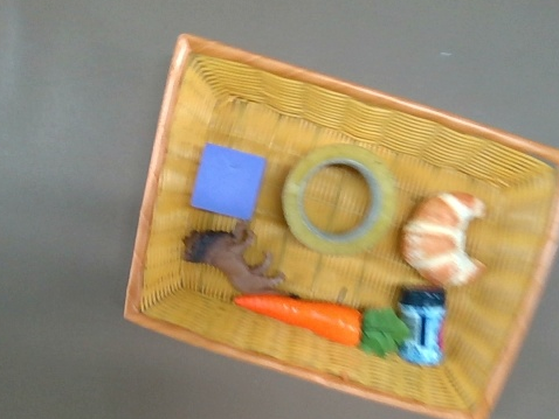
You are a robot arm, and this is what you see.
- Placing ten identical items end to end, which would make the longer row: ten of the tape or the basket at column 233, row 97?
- The basket
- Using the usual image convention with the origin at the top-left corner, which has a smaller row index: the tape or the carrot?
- The tape
